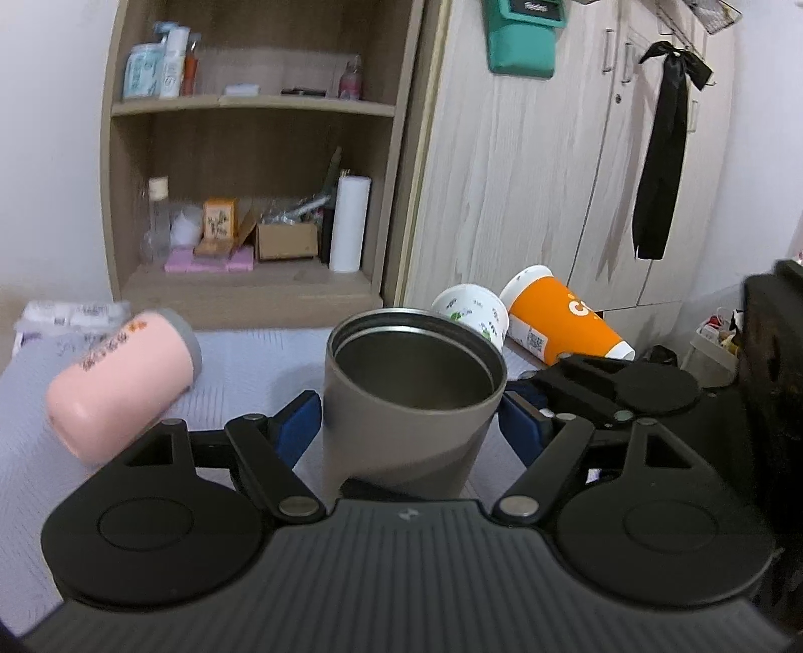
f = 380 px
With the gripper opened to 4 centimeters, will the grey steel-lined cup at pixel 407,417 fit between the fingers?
Nope.
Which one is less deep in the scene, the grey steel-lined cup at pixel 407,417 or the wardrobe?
grey steel-lined cup
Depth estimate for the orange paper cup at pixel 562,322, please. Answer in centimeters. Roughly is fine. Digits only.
32
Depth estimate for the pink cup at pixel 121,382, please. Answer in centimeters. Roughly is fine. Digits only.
16
